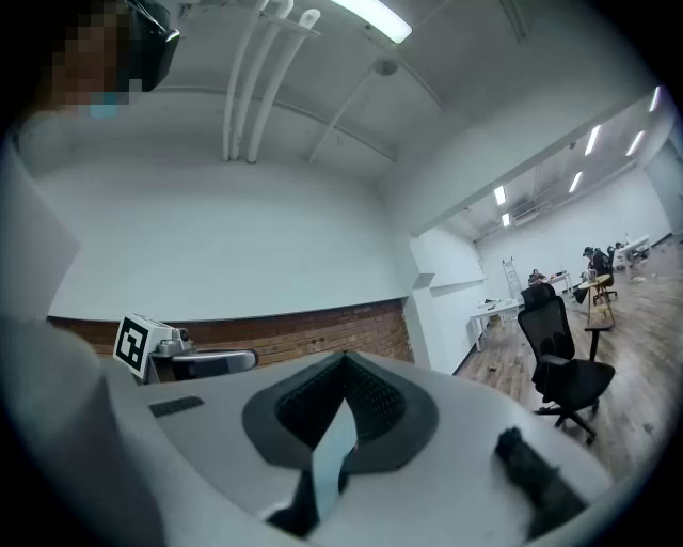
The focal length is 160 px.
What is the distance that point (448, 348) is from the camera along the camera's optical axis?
7.222ft

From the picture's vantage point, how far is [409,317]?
1779 millimetres

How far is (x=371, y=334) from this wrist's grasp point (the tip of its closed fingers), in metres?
1.50

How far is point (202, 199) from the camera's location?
89.8 cm

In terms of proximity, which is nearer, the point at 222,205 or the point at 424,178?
the point at 222,205

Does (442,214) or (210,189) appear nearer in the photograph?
(210,189)

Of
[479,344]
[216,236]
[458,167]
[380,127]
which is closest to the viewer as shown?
[216,236]

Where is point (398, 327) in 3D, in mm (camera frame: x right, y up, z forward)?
(586, -608, 1722)

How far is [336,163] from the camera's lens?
185.1 cm

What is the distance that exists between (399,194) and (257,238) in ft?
5.90

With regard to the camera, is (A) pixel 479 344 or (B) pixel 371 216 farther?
(A) pixel 479 344

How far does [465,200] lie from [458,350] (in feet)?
8.12

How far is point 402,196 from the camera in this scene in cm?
193.2

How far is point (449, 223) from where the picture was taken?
4006 millimetres

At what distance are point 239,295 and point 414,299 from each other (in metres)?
1.67

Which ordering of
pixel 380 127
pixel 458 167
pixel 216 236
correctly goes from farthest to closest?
pixel 380 127, pixel 458 167, pixel 216 236

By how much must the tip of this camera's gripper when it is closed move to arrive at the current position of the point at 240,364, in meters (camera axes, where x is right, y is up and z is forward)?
(-0.123, -0.060, 0.056)

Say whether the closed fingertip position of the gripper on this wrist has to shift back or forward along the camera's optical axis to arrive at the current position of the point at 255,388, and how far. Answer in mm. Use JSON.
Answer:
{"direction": "back", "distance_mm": 52}

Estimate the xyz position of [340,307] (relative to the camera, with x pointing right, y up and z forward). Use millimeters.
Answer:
(-42, -269, 1263)

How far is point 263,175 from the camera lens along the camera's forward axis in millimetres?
1258

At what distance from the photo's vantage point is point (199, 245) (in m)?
0.82

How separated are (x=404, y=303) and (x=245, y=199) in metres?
1.91

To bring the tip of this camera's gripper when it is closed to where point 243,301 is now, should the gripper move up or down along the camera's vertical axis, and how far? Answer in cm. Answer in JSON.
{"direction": "down", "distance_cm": 12.2}

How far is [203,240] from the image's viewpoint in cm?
84.3

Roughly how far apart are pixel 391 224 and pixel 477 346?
10.170 feet

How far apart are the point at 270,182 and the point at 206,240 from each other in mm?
785

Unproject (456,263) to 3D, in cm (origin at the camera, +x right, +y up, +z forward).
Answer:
(247.7, 22.2, 324.8)
